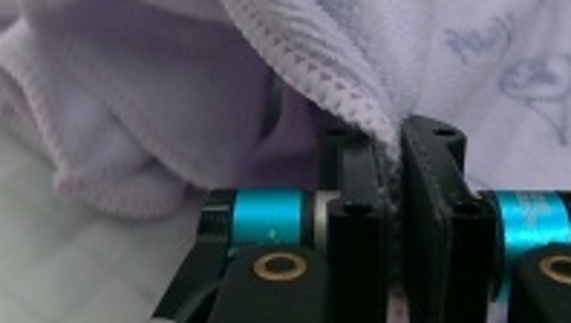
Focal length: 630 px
Question: which is deeper the spot at pixel <235, 275> or the spot at pixel <180, 36>
Answer: spot at pixel <180, 36>

Question: For this image, determine the depth of the spot at pixel <96, 136>. In cm, please.
Answer: 15.3

Question: So how far away from us is the spot at pixel <393, 188> in this picture (cm)?
Answer: 9.7

Question: Which one's nearer, the spot at pixel <168, 122> or the spot at pixel <474, 211>?
Answer: spot at pixel <474, 211>

Question: How far off is the spot at pixel <439, 240> from whoever took this picture (cm)?
Answer: 7.9

Question: How far does the spot at pixel <180, 36> sit from the spot at pixel <235, 275> (cm)?
Answer: 8.7

